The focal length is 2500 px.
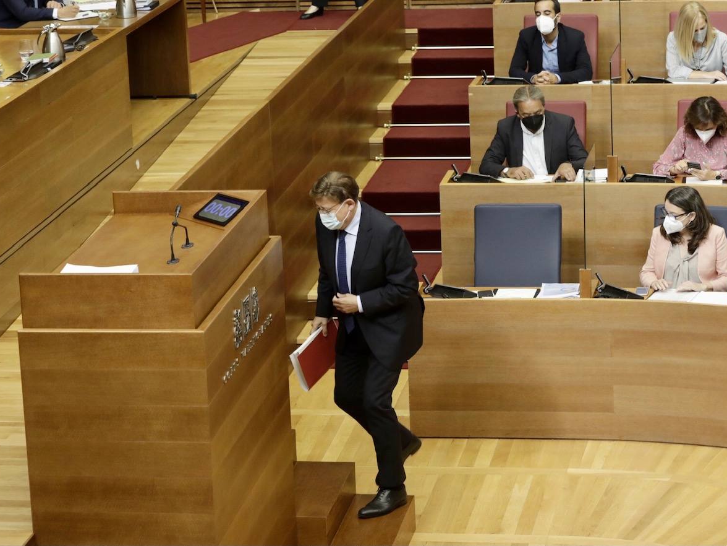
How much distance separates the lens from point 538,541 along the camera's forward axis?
7.38 meters

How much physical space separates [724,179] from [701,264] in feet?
3.03

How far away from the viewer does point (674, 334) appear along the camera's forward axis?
8.36 meters

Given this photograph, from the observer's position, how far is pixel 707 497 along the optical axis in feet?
25.5

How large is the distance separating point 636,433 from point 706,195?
1.06m

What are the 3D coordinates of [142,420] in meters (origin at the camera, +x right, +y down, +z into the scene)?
(-0.47, 0.31, 5.32)

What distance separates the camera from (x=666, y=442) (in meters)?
8.57

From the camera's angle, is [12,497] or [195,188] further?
[195,188]

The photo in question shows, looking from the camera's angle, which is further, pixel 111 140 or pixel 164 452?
pixel 111 140

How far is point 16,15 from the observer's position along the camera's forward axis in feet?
36.1

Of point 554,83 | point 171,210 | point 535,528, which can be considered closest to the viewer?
point 171,210

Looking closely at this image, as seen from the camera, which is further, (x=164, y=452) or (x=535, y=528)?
(x=535, y=528)

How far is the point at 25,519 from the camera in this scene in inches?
230

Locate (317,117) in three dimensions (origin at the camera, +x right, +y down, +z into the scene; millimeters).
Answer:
(-200, -676, 10876)

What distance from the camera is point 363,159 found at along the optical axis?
1248 cm

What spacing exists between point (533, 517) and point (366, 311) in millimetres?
1142

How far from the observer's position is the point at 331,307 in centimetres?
718

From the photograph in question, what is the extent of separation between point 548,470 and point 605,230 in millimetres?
1497

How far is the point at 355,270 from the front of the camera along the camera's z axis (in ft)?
22.7

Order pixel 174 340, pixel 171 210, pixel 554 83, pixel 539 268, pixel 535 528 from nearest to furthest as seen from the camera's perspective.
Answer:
pixel 174 340 < pixel 171 210 < pixel 535 528 < pixel 539 268 < pixel 554 83

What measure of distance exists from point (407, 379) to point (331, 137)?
72.6 inches

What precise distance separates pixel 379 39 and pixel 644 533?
6.05 m

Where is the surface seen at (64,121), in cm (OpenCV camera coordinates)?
(-108, -55, 904)
